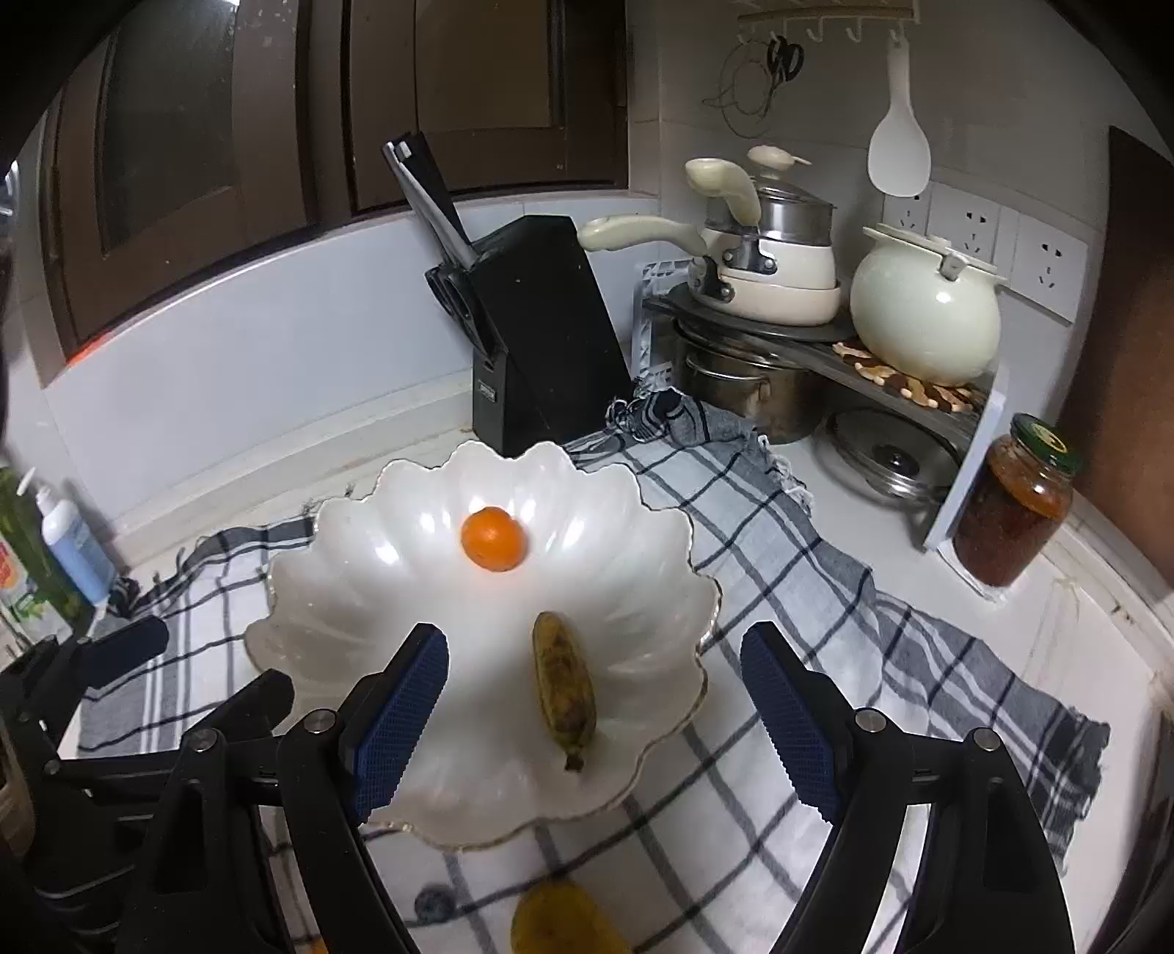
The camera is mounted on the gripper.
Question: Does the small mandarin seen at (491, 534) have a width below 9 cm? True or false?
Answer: true

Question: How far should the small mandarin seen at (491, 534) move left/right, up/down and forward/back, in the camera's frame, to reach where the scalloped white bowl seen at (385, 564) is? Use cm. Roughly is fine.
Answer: 9 left, 2 down, 1 forward

